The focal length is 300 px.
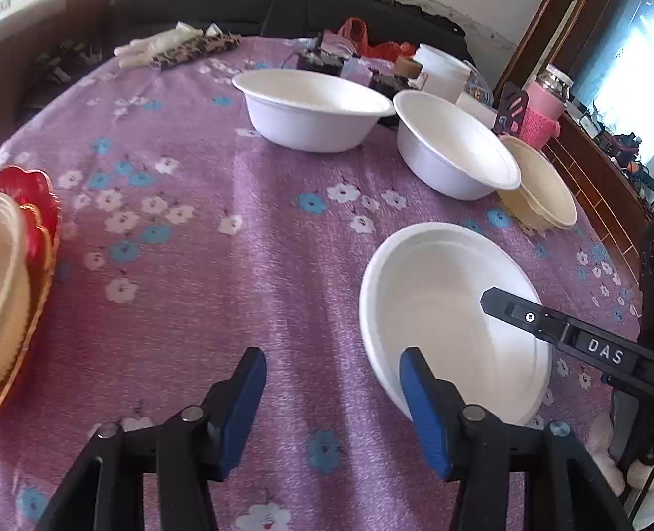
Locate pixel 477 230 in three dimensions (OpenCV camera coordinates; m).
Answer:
(0.150, -0.036, 0.276)

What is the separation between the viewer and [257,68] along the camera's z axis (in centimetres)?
38.3

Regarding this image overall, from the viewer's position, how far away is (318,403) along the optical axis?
15.0 cm

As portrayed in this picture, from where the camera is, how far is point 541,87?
0.309 metres

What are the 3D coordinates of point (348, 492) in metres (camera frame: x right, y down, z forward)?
(0.010, 0.116, 0.123)

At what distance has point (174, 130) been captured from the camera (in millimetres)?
251

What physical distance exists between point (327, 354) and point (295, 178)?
0.483 ft

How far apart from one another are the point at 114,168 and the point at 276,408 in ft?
0.766

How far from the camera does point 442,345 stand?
178 millimetres

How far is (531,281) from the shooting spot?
10.07 inches

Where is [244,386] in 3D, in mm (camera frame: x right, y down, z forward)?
(-26, 38, 88)

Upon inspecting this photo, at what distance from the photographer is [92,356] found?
0.128 m

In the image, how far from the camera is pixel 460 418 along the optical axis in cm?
7.0

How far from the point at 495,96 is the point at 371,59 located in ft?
4.248

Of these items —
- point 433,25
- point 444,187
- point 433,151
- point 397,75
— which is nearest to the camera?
point 433,151

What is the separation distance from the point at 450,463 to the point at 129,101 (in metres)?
0.424

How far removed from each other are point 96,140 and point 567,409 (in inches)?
20.06

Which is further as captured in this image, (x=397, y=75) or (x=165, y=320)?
(x=397, y=75)

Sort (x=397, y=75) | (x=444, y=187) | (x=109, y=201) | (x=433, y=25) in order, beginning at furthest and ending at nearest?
1. (x=433, y=25)
2. (x=397, y=75)
3. (x=444, y=187)
4. (x=109, y=201)

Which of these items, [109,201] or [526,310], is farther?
[109,201]

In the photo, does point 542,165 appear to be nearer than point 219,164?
No

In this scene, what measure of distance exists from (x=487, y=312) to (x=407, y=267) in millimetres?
64

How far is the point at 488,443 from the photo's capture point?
58 mm
